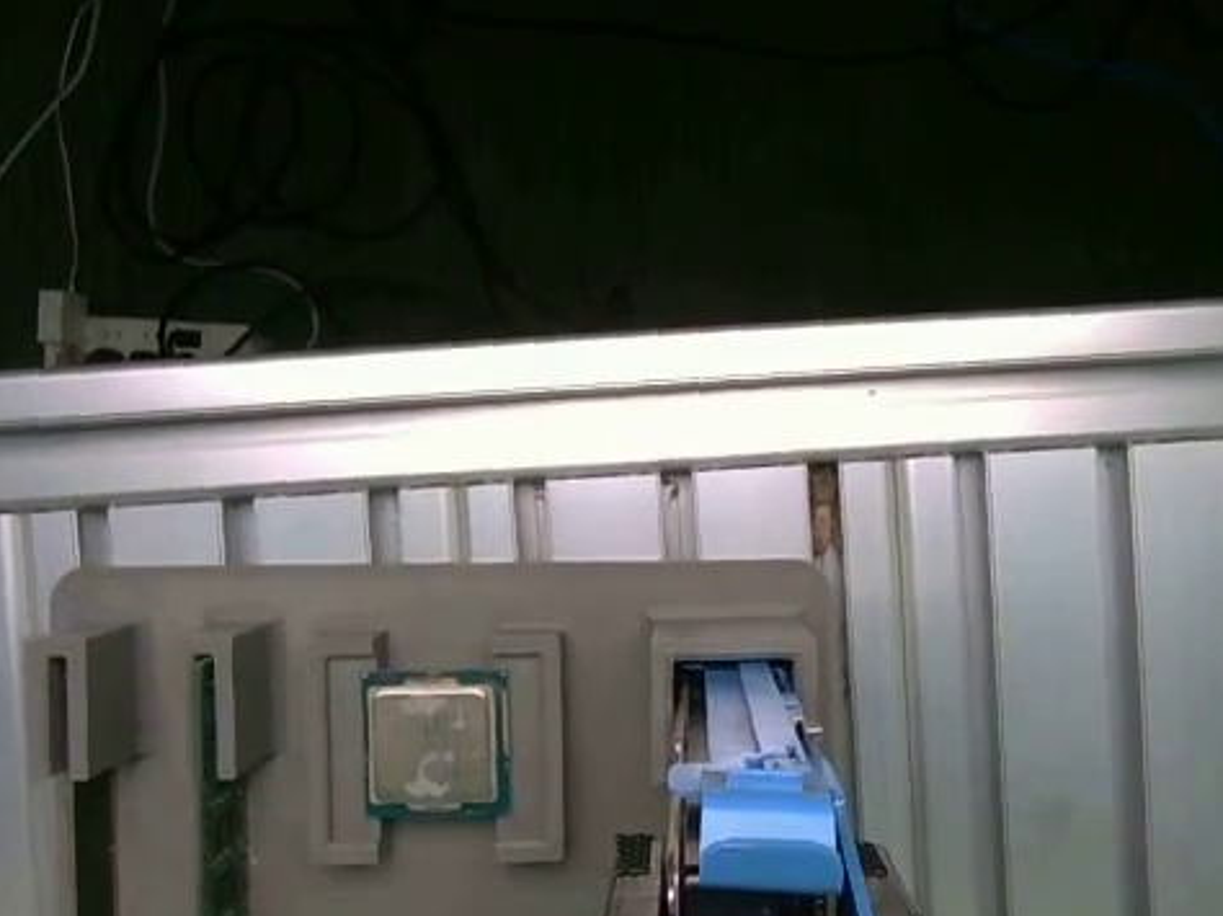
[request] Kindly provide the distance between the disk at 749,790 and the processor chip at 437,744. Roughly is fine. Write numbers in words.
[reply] Fourteen centimetres
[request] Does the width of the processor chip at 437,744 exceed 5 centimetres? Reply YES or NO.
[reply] NO
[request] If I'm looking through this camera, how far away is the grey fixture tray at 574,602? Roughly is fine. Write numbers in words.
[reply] Twenty-seven centimetres
